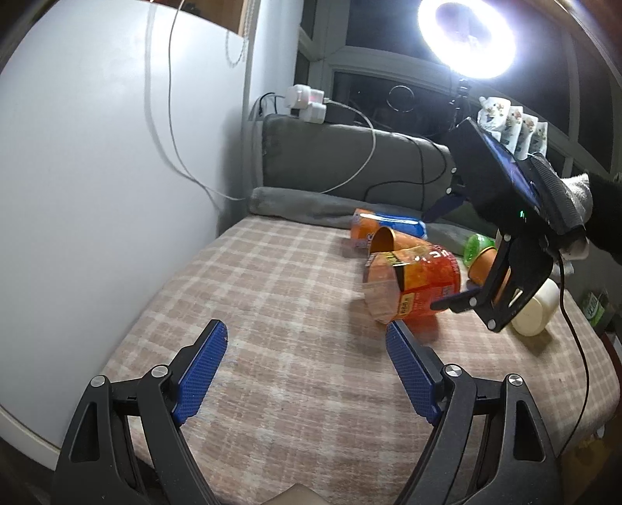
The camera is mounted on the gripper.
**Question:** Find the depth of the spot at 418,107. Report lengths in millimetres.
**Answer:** 953 mm

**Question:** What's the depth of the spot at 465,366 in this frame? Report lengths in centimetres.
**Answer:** 20.0 cm

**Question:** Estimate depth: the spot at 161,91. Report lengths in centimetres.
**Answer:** 22.0 cm

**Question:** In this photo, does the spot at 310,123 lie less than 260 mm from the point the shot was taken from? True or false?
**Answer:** false

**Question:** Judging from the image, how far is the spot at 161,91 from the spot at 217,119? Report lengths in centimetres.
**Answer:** 15.5 cm

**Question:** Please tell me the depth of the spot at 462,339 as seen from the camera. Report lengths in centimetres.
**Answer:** 23.6 cm

